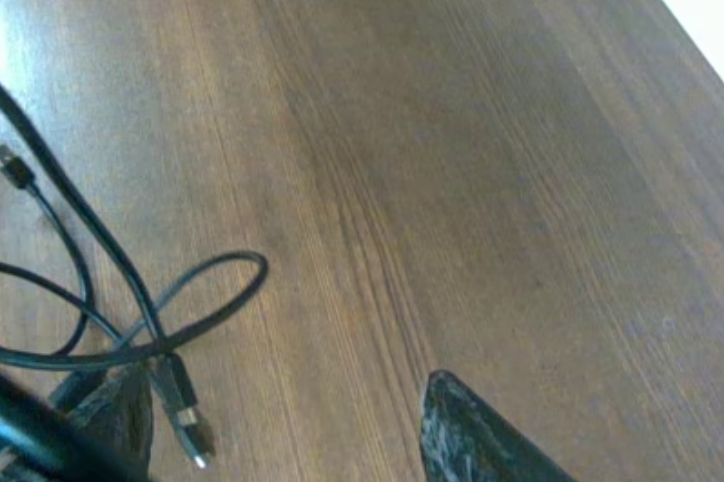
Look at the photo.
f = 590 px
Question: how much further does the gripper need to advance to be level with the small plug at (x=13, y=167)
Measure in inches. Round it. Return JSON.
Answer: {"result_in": 13}

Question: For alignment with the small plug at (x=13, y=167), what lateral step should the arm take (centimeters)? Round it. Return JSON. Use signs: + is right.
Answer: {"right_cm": -21}

